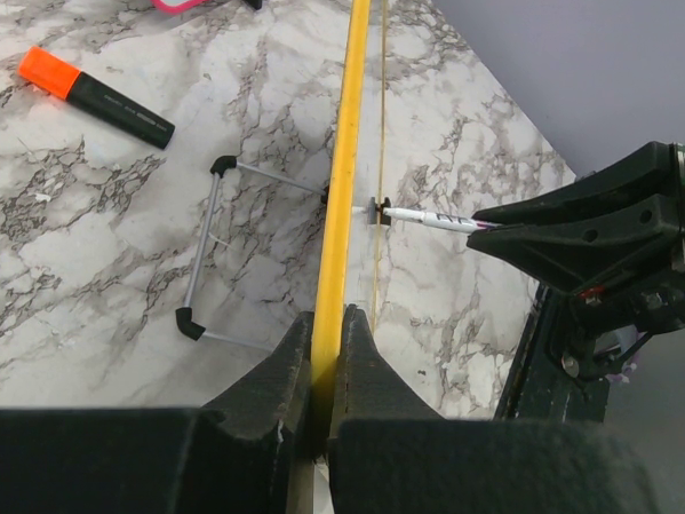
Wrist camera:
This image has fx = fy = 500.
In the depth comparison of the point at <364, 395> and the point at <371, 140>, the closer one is the point at <364, 395>.
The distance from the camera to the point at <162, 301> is thirty-four centimetres.
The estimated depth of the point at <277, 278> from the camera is forty centimetres.
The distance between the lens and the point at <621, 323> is fifty-eight centimetres.
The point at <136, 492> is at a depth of three centimetres.
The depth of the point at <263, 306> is thirty-nine centimetres.
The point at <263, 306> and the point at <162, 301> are eight centimetres apart.
